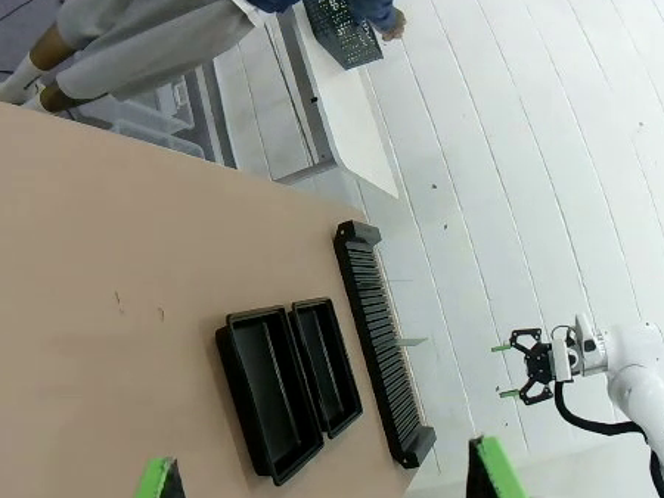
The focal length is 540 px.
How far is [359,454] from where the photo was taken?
2.643ft

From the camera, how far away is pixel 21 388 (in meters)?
0.32

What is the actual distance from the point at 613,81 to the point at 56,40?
192.1cm

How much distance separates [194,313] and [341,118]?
3.098 feet

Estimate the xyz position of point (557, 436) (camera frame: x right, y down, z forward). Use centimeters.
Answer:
(88.0, 72.1, 186.5)

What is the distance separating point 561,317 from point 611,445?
56.4 centimetres

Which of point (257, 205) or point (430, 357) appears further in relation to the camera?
point (430, 357)

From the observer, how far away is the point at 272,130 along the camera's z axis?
2.48 metres

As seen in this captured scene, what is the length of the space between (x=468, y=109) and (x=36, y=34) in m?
1.65

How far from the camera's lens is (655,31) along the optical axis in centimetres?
176.7

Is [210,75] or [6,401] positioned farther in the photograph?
[210,75]

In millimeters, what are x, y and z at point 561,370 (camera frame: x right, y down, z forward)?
(406, 209, 866)

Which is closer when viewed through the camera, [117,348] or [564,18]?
[117,348]

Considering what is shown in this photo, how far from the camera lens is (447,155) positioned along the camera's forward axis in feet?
6.84

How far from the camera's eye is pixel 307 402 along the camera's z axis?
64.8 centimetres

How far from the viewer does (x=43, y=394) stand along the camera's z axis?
333 millimetres

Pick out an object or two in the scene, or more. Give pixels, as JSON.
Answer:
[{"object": "trays", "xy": [266, 392]}]

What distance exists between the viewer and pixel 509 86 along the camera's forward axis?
199.5cm
